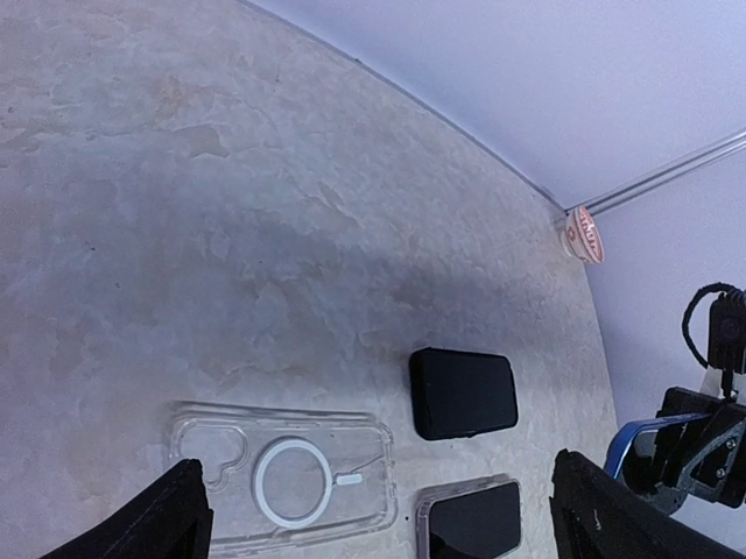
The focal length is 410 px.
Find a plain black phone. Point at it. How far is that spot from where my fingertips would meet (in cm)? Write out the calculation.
Where the fingertips would meet: pixel (379, 483), depth: about 9.4 cm
Plain black phone: pixel (462, 389), depth: about 34.4 cm
Ahead = object depth - fingertip depth = 34.4 - 9.4 = 25.0 cm
Right of the fingertips: about 7.5 cm
Down from the fingertips: about 4.4 cm
Total distance = sqrt(ahead^2 + right^2 + down^2) = sqrt(25.0^2 + 7.5^2 + 4.4^2) = 26.5 cm
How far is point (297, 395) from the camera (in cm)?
24.6
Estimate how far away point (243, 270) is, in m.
0.249
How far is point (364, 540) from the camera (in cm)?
23.8
